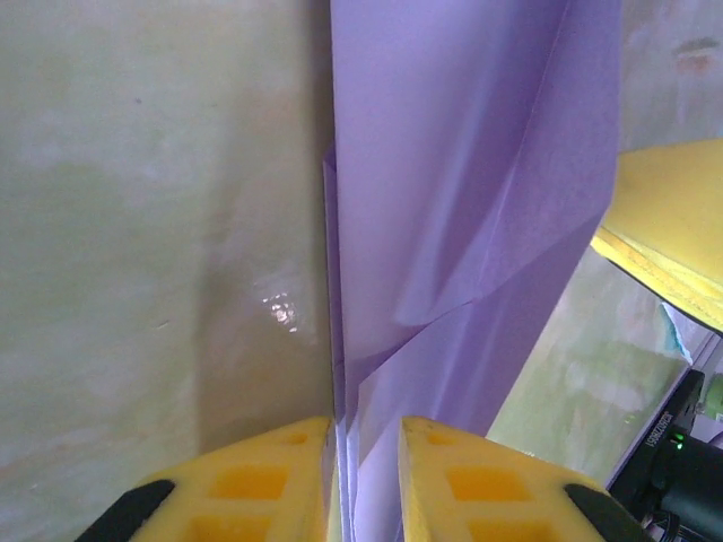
(1) move needed by the fingertips to reach the plane at (452, 169), gripper frame
Solution: right: 2.0 cm, up: 4.2 cm and forward: 3.4 cm
